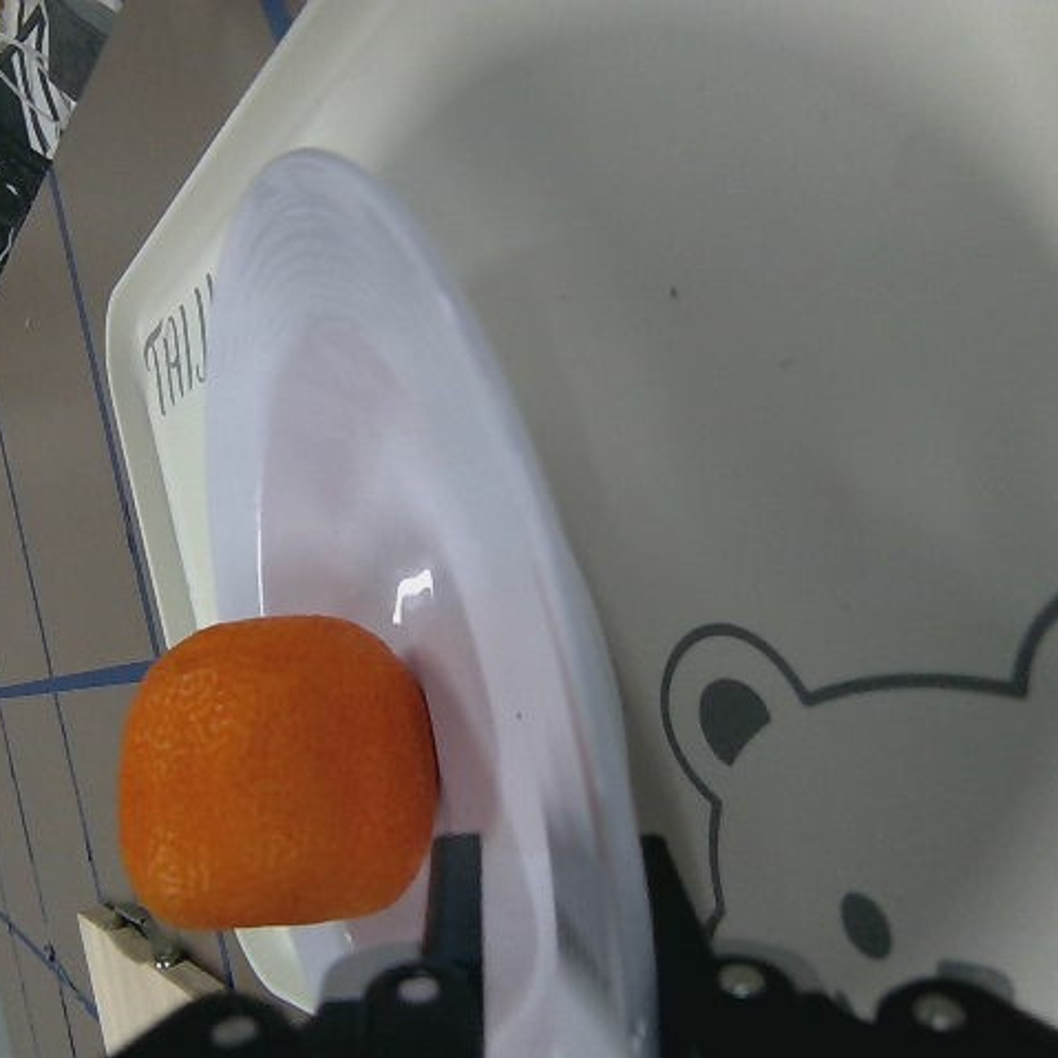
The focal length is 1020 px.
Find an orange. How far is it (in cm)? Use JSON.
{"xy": [277, 774], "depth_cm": 19.6}
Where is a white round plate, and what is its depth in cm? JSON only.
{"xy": [381, 498], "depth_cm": 23.5}
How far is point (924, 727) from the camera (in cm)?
14.7
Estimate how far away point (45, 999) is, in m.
0.902
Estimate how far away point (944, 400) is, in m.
0.136
